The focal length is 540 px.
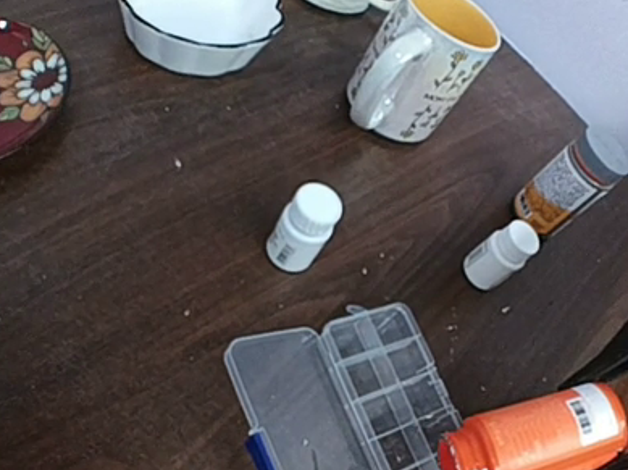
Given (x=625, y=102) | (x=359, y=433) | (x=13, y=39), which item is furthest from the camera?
(x=625, y=102)

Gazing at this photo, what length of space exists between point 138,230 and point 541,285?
0.332 metres

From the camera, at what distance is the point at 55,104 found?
13.48 inches

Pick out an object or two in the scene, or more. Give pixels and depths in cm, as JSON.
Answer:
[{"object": "white scalloped bowl", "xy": [200, 10], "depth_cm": 46.3}, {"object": "dark brown table", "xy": [66, 301], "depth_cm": 29.4}, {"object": "amber bottle", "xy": [569, 181], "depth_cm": 41.8}, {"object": "orange bottle", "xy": [533, 443], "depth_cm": 25.3}, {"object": "small white bottle", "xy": [305, 228], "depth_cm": 32.3}, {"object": "patterned mug", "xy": [418, 62], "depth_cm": 39.0}]

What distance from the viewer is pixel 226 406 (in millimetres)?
296

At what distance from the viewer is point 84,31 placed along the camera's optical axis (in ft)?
1.361

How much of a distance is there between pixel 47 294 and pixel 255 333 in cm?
12.8

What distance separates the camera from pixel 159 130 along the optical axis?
38.5 centimetres

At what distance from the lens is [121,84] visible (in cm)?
39.6

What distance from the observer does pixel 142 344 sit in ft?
0.976

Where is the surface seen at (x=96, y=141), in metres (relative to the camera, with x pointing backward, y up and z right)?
(-0.360, 0.067, -0.153)

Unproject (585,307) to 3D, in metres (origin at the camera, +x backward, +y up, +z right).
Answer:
(-0.452, -0.064, 0.248)

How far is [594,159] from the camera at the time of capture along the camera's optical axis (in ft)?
1.291

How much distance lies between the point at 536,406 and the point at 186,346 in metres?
0.202

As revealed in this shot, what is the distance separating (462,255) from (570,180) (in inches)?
4.47

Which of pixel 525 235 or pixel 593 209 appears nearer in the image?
pixel 525 235

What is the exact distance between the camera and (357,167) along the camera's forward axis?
436 millimetres

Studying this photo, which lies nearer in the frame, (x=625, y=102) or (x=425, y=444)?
(x=425, y=444)
